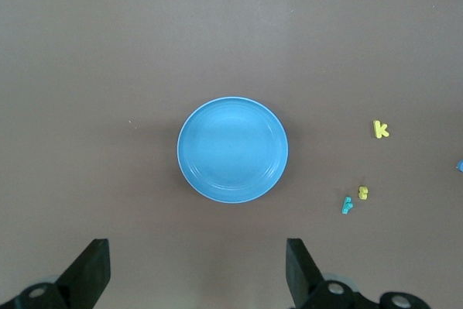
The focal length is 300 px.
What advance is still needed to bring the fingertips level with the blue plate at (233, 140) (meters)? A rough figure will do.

0.39 meters

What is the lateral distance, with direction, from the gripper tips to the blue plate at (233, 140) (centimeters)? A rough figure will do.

4 centimeters to the right

